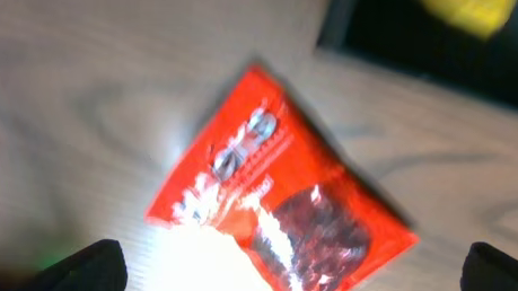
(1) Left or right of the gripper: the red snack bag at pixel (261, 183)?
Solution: Easy: left.
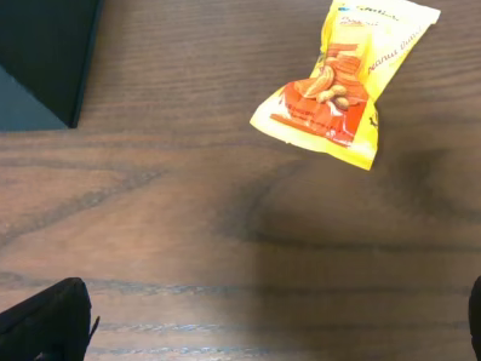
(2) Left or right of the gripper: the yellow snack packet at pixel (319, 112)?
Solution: Easy: right.
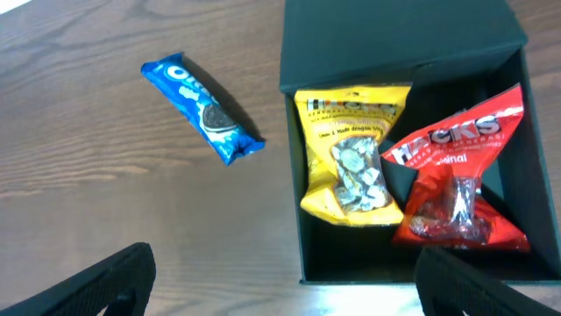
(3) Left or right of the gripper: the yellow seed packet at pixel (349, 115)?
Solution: Easy: right.
